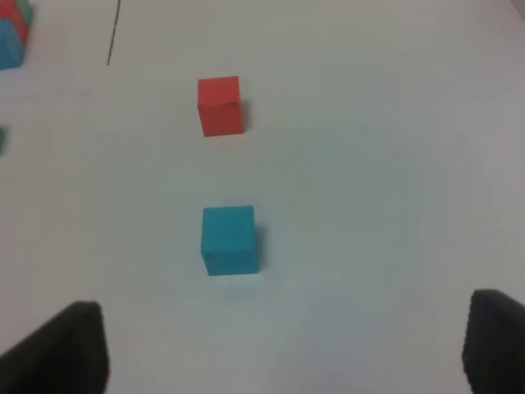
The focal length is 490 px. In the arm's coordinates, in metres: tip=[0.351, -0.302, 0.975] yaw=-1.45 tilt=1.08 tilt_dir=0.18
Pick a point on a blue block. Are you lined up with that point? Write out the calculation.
Blue block: pixel (230, 238)
Where the gripper would land, going straight down: below the picture
Offset right in the picture ~ -0.046 m
Offset up in the picture ~ 0.158 m
Picture right, in the arm's axes = (cos(yaw), sin(yaw)) = (cos(-1.45), sin(-1.45)) = (0.121, -0.993)
Picture up, in the arm's axes = (-sin(yaw), cos(yaw)) = (0.993, 0.121)
Move = offset right * picture right + offset up * picture up = -0.046 * (0.121, -0.993) + 0.158 * (0.993, 0.121) = (0.151, 0.065) m
Target = tip + move = (0.351, -0.302) + (0.151, 0.065) = (0.502, -0.237) m
Length of the move = sqrt(0.151**2 + 0.065**2) = 0.164 m
Lined up (within 0.02 m)? 0.164 >= 0.02, so no
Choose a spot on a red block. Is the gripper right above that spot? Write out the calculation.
Red block: pixel (220, 106)
Where the gripper would land, going straight down: below the picture
Offset right in the picture ~ -0.059 m
Offset up in the picture ~ 0.300 m
Picture right, in the arm's axes = (cos(yaw), sin(yaw)) = (cos(-1.45), sin(-1.45)) = (0.121, -0.993)
Picture up, in the arm's axes = (-sin(yaw), cos(yaw)) = (0.993, 0.121)
Move = offset right * picture right + offset up * picture up = -0.059 * (0.121, -0.993) + 0.300 * (0.993, 0.121) = (0.291, 0.095) m
Target = tip + move = (0.351, -0.302) + (0.291, 0.095) = (0.642, -0.207) m
Length of the move = sqrt(0.291**2 + 0.095**2) = 0.306 m
Lined up (within 0.02 m)? 0.306 >= 0.02, so no
